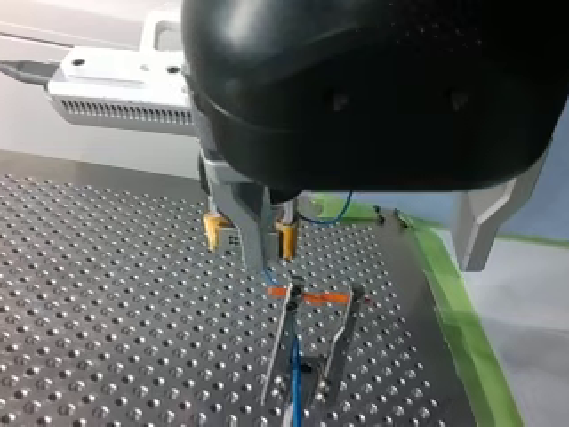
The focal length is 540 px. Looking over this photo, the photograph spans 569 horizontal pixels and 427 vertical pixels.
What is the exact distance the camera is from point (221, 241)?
15.17 inches

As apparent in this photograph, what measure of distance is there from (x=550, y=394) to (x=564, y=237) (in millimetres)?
382

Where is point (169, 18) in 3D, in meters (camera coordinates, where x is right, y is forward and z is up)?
(-0.055, 0.271, 0.094)

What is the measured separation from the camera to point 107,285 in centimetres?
46.1

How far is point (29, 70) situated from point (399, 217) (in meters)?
0.506

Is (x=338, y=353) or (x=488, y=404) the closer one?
(x=338, y=353)

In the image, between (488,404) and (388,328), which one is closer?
(488,404)

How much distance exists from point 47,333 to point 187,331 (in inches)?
3.85

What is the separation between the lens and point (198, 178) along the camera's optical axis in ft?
2.341

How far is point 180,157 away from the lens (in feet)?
2.474

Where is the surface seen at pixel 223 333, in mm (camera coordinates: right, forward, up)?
(-49, 434, -96)

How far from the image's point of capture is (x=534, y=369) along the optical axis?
1.512 feet

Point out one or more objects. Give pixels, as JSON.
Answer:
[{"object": "blue cable", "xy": [294, 374]}]

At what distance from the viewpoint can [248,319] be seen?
0.454 meters

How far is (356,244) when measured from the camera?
0.603 m

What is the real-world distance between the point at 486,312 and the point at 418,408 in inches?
7.08

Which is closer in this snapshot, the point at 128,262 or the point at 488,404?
the point at 488,404

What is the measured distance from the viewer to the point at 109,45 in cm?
105.6
